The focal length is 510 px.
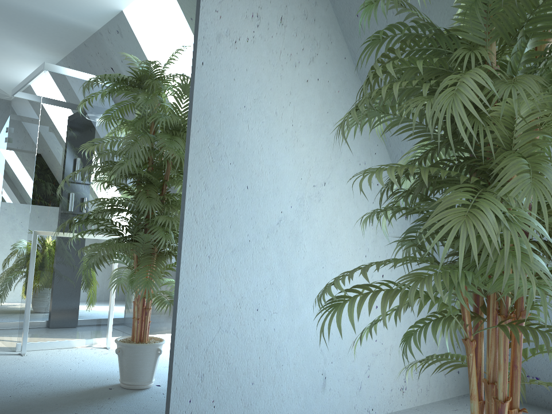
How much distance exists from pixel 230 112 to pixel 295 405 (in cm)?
132

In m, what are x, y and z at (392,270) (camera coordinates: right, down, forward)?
(0.63, 0.34, 2.75)

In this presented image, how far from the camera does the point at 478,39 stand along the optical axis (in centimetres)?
139

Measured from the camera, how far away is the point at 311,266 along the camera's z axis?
93.3 inches

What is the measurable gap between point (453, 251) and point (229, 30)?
127 centimetres

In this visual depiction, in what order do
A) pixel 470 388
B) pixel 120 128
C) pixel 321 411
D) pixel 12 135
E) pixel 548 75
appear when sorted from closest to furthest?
pixel 548 75 → pixel 470 388 → pixel 12 135 → pixel 120 128 → pixel 321 411

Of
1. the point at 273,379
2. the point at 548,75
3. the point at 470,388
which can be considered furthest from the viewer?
the point at 273,379

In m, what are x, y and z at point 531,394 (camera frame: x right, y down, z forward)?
(1.50, 1.10, 2.98)

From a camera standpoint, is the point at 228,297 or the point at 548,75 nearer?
the point at 548,75

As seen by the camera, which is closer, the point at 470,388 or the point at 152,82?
the point at 470,388

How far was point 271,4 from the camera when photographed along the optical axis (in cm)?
226

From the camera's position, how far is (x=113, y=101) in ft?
5.92

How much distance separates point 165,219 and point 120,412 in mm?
701

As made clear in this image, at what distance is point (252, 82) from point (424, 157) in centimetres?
95

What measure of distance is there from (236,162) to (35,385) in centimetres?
108

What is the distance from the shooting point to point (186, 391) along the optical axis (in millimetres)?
1933

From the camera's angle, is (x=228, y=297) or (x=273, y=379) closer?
(x=228, y=297)

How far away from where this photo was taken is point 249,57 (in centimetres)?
217

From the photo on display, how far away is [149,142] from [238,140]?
393 millimetres

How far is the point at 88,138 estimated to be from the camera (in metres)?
1.74

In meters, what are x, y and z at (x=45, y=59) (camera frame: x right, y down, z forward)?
(-0.75, -0.48, 1.66)

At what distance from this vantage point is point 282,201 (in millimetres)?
2266

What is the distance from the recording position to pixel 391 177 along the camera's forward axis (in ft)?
3.78
